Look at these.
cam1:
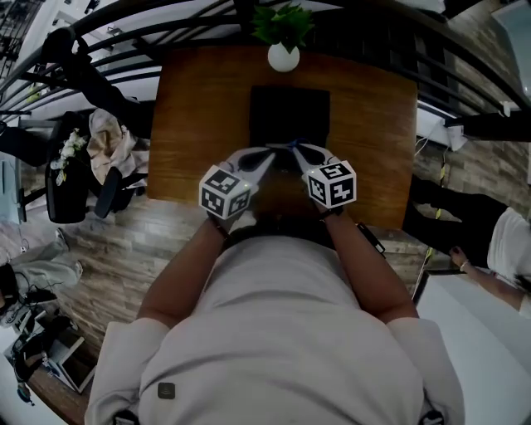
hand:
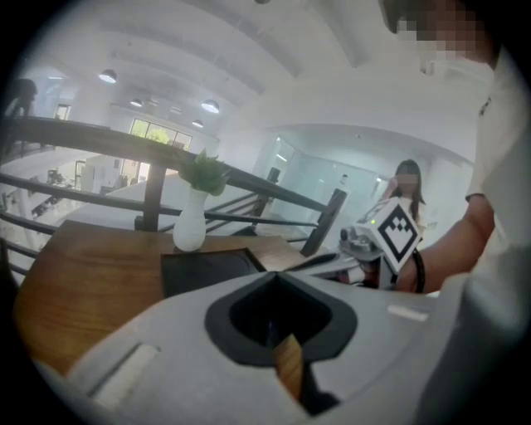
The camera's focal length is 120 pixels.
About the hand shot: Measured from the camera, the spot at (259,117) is 3.0 m away.
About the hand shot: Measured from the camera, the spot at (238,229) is 2.5 m away.
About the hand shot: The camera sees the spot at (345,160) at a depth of 3.2 m.
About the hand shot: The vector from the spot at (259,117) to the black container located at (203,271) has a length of 3.8 m.
